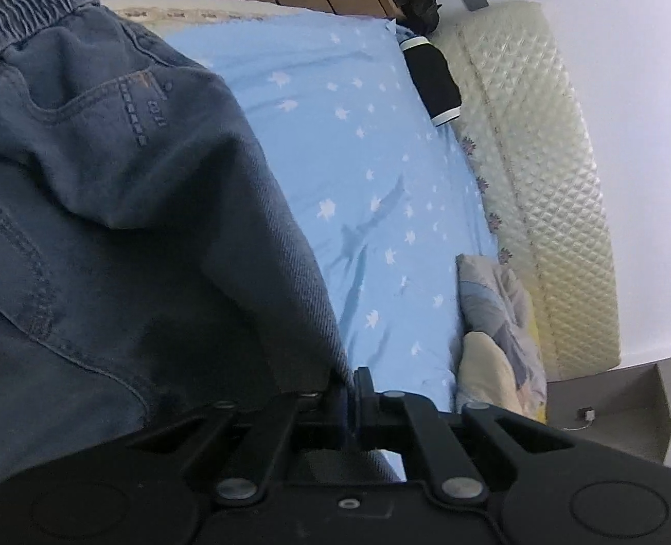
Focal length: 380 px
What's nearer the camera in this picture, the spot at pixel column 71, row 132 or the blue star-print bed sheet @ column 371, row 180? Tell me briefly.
Should be the spot at pixel column 71, row 132.
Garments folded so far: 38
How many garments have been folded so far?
38 garments
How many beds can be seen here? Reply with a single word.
One
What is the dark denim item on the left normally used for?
It is normally worn as clothing.
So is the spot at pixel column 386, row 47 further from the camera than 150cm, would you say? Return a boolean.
False
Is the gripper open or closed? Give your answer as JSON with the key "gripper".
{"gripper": "closed"}
